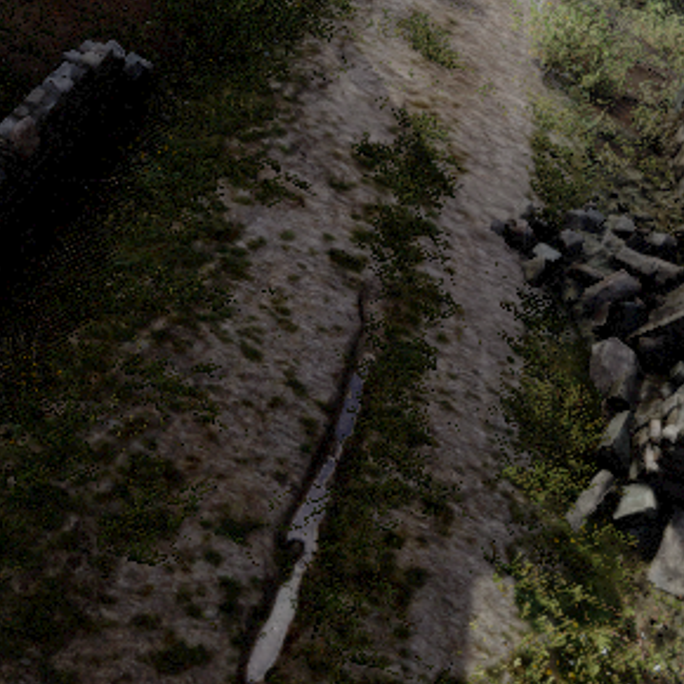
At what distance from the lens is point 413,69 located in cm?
1065

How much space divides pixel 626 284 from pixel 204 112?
4.90 metres

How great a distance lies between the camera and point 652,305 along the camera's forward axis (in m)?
8.09

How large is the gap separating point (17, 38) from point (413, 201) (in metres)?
4.43

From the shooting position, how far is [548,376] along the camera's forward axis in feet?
23.5

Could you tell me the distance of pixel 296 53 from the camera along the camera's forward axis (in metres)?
9.97

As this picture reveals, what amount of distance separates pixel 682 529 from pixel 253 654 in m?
3.78

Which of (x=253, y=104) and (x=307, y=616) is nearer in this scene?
(x=307, y=616)

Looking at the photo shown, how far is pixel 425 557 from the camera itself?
5385mm

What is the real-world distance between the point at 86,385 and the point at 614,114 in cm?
952

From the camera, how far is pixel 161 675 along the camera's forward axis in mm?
4400

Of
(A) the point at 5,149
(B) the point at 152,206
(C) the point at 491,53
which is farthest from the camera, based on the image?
(C) the point at 491,53

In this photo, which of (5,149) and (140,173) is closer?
(5,149)

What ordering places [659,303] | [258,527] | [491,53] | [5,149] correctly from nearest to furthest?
[258,527], [5,149], [659,303], [491,53]

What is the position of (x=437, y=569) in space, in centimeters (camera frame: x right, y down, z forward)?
(71, 169, 533)

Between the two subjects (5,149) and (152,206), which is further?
(152,206)

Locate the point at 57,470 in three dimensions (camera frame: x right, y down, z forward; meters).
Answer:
(-1.84, 0.88, 5.17)

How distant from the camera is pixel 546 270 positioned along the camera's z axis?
811 centimetres

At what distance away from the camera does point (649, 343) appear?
24.9 ft

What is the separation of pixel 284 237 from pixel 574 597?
4.23 metres

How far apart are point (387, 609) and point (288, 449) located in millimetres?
1456

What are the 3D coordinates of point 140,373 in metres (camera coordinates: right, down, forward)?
(-1.47, 0.28, 5.89)

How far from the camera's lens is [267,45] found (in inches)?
394
